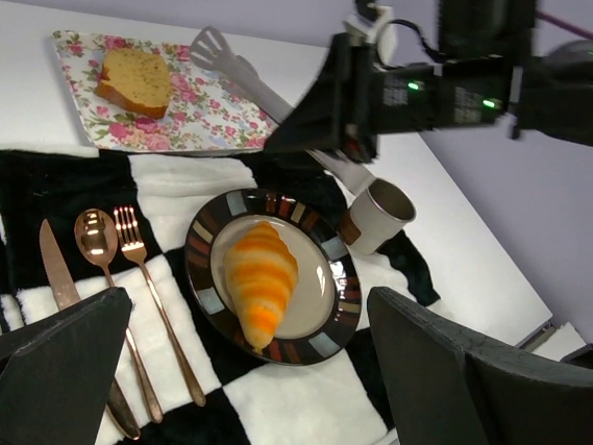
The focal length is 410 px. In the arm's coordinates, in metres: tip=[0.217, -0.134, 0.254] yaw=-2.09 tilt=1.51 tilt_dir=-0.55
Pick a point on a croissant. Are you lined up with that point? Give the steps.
Croissant: at (261, 265)
Going straight down, the gripper lands at: (129, 426)
Offset right in the image ~ 0.095 m
Offset up in the image ~ 0.151 m
Image right, in the arm's axes = (cos(yaw), sin(yaw)) = (cos(-2.09), sin(-2.09)) = (-0.496, -0.868)
Image up, in the arm's axes = (-sin(yaw), cos(yaw)) = (0.868, -0.496)
Move = offset right * image right + offset up * image up = 0.095 * (-0.496, -0.868) + 0.151 * (0.868, -0.496) = (0.084, -0.157) m
Goal = tip + move = (0.217, -0.134) + (0.084, -0.157) = (0.301, -0.291) m
Distance to move = sqrt(0.084**2 + (-0.157)**2) = 0.178 m
Lined up (within 0.02 m)? 0.178 >= 0.02, so no
